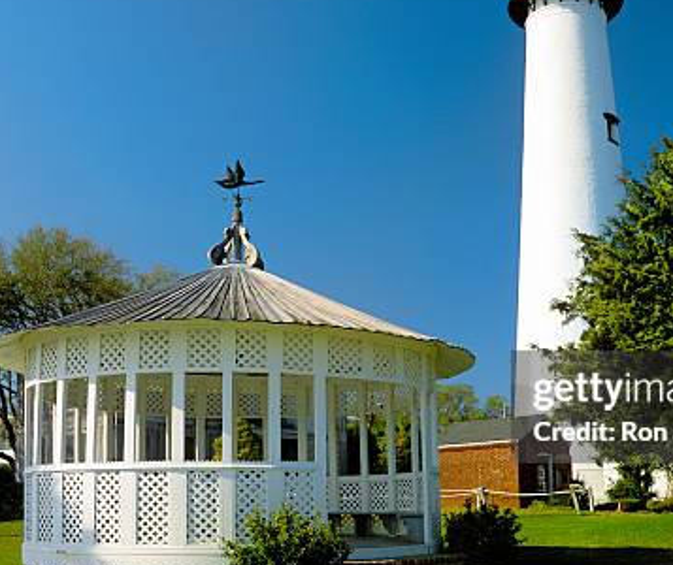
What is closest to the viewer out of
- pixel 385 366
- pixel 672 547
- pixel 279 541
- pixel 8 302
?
pixel 279 541

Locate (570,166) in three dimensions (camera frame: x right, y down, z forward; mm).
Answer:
(7783, -3856, 30714)

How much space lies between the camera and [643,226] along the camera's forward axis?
69.1 ft

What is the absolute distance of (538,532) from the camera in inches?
946

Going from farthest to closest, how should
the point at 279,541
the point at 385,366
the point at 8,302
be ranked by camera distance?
1. the point at 8,302
2. the point at 385,366
3. the point at 279,541

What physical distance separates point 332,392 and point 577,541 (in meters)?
7.98

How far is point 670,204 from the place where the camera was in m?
20.6

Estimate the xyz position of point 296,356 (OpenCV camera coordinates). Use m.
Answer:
(-0.55, 1.05, 13.46)

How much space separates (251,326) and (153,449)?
8.42 metres

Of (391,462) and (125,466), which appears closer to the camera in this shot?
(125,466)

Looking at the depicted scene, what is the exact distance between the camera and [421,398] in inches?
603

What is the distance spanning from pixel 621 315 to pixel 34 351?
1194cm

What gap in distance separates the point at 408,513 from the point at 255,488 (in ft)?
11.1

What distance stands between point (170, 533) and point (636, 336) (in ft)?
37.3

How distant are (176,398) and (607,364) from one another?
1114cm

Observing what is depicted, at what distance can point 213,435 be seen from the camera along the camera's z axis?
23556 millimetres

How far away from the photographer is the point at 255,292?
47.9 feet

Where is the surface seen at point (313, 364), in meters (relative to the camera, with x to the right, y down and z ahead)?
(-0.31, 1.17, 13.56)

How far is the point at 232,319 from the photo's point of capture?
12.9 m

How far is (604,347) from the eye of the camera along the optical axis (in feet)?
68.3

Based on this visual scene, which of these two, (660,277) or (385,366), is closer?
(385,366)

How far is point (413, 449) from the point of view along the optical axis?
15.7 metres
